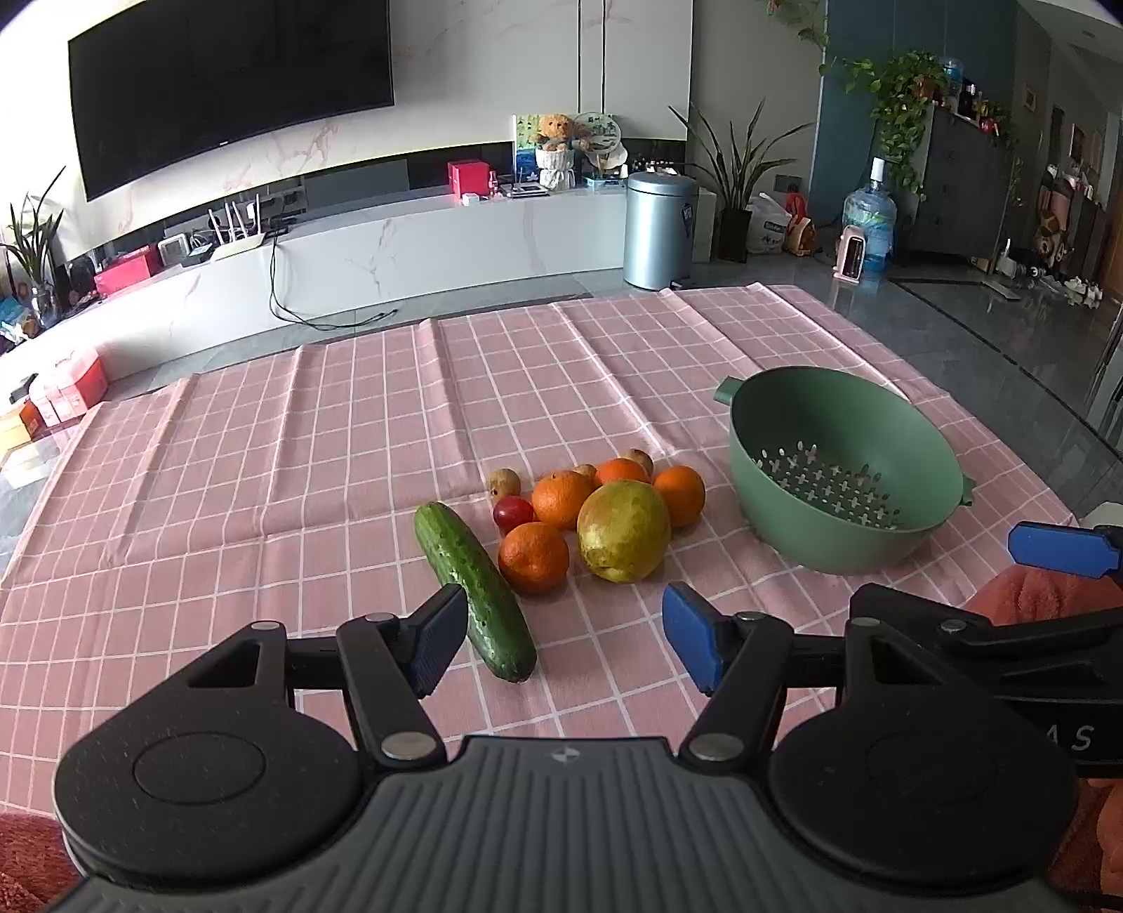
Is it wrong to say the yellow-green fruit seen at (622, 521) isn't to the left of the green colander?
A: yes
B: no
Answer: A
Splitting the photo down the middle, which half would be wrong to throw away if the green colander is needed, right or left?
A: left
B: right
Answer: B
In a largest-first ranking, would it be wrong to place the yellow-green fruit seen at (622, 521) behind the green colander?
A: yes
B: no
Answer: B
